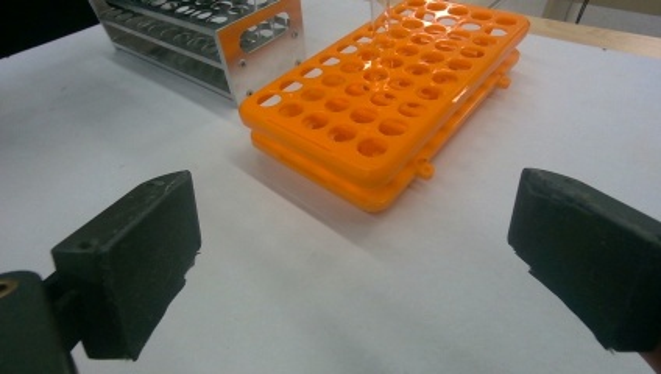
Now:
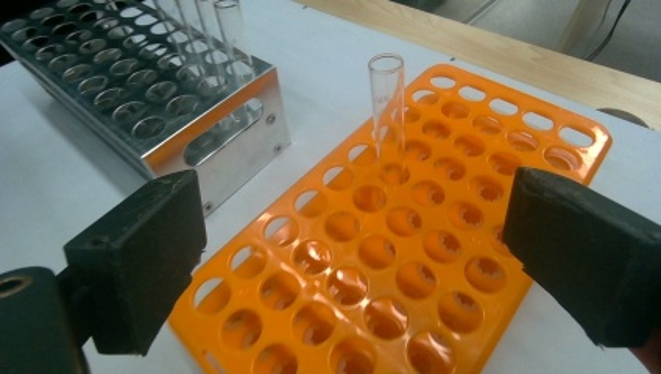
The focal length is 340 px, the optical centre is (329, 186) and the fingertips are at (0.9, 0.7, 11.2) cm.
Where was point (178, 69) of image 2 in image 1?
out of view
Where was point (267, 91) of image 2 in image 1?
[293, 9]
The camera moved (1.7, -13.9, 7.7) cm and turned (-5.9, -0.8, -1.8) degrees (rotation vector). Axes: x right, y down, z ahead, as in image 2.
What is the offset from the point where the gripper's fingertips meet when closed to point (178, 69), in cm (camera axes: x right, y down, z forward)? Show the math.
Match in image 1: out of view, so can't triangulate
Depth: about 22.6 cm
Right of the camera = (x - centre x) * depth / focal length = (178 - 329) * 22.6 / 340 = -10.0 cm
Down from the camera = (y - centre y) * depth / focal length = (69 - 186) * 22.6 / 340 = -7.8 cm
Offset = (right, down, depth) - fingertips = (-10.0, -7.8, 22.6) - (0.9, 0.7, 11.2) = (-10.9, -8.5, 11.4) cm
Between the fingers? no
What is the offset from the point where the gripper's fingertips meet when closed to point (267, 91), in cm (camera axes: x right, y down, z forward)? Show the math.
Match in image 1: (293, 9)
Lens distortion: small
Without the rotation = (293, 9) rotated by (5.9, 0.8, 1.8) degrees = (302, -39)
Parallax in y = -39 - 91 = -130 px
Pixels from centre = -39 - 186 = -225 px
Depth = (focal length * move down - pixels from centre * move ahead) / parallax = (340 * (-13.9) - (-225) * 7.7) / (-130) = (-4726 - (-1732.5)) / (-130) = -2993.5 / (-130) = 23.0 cm
Right of the camera = (x - centre x) * depth / focal length = (267 - 329) * 23.0 / 340 = -4.2 cm
Down from the camera = (y - centre y) * depth / focal length = (91 - 186) * 23.0 / 340 = -6.4 cm
Offset = (right, down, depth) - fingertips = (-4.2, -6.4, 23.0) - (0.9, 0.7, 11.2) = (-5.1, -7.1, 11.8) cm
Between the fingers? no
